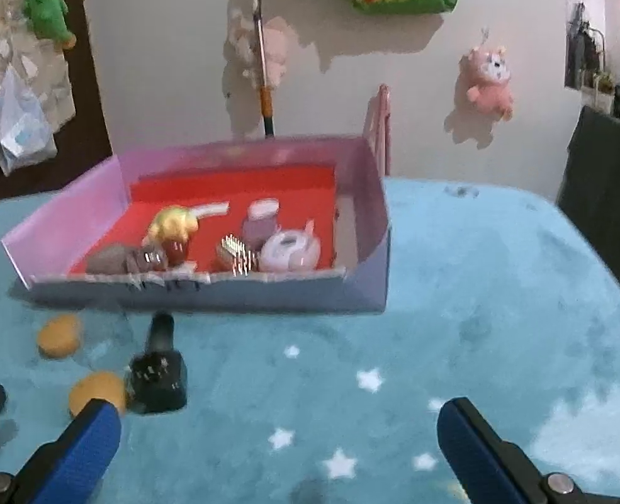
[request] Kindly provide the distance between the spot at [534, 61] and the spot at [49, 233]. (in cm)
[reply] Estimated: 146.0 cm.
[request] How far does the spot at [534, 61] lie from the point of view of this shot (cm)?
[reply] Roughly 108.0 cm from the viewpoint.
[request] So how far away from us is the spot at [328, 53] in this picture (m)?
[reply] Estimated at 1.171 m.
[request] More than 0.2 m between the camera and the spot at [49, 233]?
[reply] yes
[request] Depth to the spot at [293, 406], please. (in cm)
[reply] The camera is 20.2 cm from the spot at [293, 406].
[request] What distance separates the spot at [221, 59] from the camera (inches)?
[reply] I'd estimate 47.4 in.
